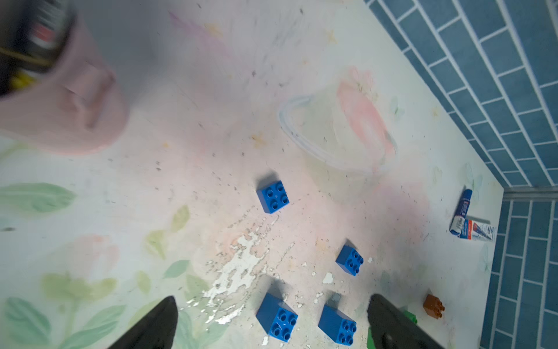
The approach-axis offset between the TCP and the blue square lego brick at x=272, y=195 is 0.154 meters.
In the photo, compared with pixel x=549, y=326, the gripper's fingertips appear higher.
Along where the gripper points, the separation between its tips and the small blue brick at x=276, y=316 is 0.081 meters.
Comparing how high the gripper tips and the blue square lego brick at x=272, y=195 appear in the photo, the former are lower.
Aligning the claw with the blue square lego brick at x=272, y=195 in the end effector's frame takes 0.001 meters to the left and 0.034 meters down.
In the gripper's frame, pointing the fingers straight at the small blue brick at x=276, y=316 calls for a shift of 0.004 meters to the right and 0.147 meters down.
